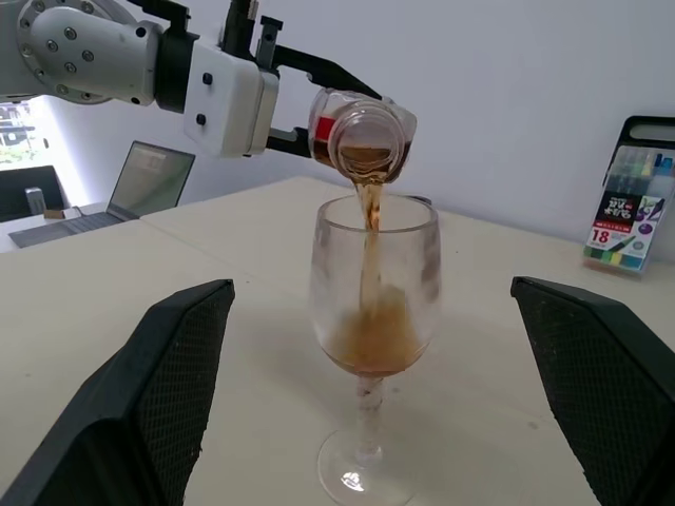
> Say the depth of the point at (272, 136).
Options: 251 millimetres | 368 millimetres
251 millimetres
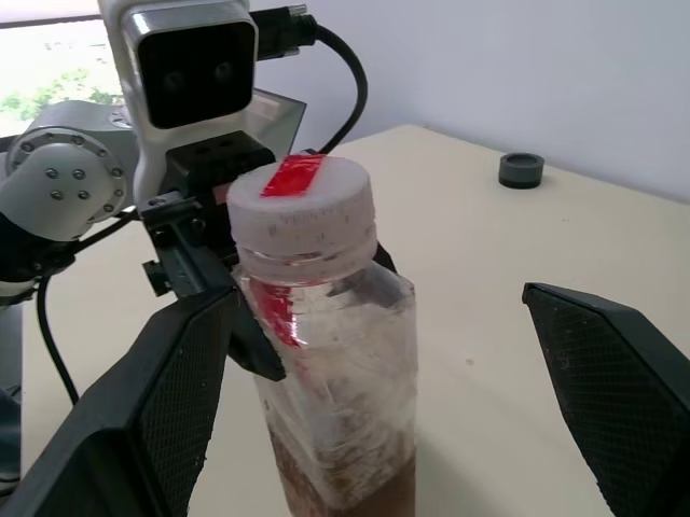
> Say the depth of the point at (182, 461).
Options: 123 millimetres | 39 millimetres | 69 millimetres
69 millimetres
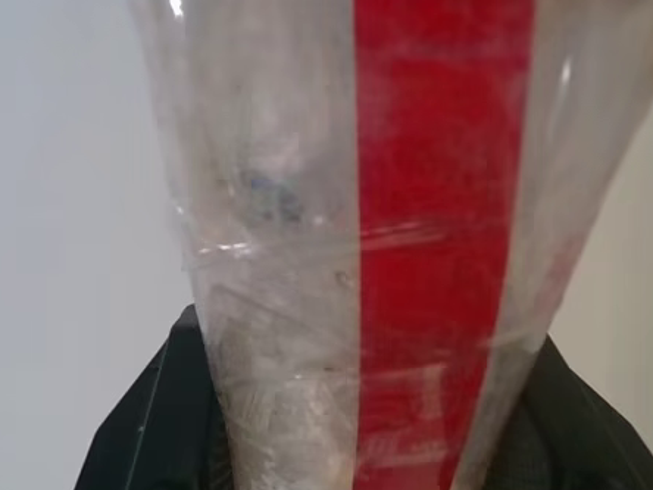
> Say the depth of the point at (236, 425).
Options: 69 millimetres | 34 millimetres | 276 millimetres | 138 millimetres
69 millimetres
